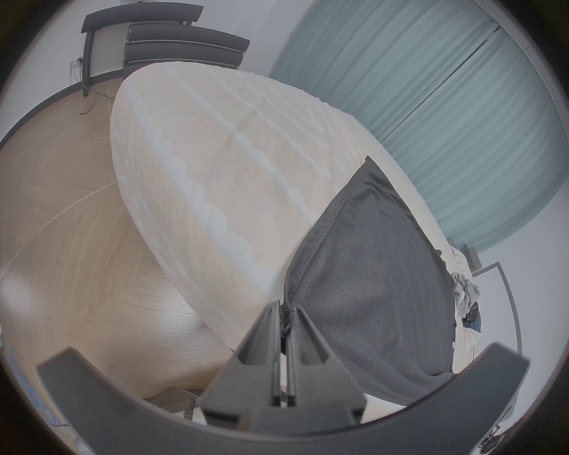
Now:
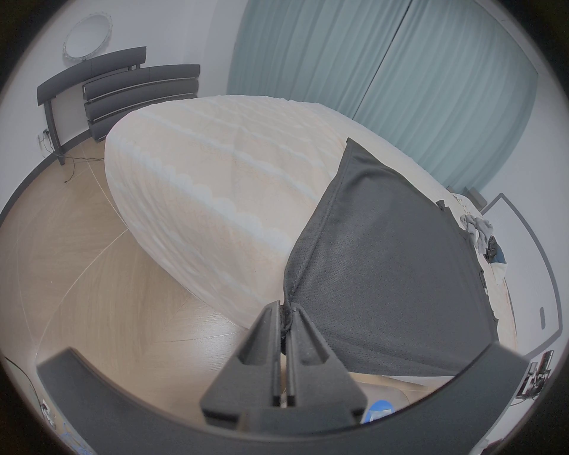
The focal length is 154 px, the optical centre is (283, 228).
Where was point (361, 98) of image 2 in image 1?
[394, 124]
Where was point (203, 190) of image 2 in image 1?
[179, 165]
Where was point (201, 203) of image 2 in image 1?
[171, 180]
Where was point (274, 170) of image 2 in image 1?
[269, 165]
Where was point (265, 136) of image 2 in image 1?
[278, 126]
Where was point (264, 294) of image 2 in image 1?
[212, 300]
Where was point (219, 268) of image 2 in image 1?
[176, 256]
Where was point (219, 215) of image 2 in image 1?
[184, 199]
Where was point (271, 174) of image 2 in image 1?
[263, 170]
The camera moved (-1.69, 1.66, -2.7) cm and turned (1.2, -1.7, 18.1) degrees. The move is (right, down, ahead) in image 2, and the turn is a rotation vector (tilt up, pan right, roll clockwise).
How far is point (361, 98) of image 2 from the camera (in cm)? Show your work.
Match in image 1: (394, 124)
Lens distortion: too large to triangulate
Depth ≈ 109.3 cm
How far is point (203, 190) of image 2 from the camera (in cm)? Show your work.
Match in image 1: (179, 165)
Lens distortion: too large to triangulate
Depth ≈ 13.8 cm
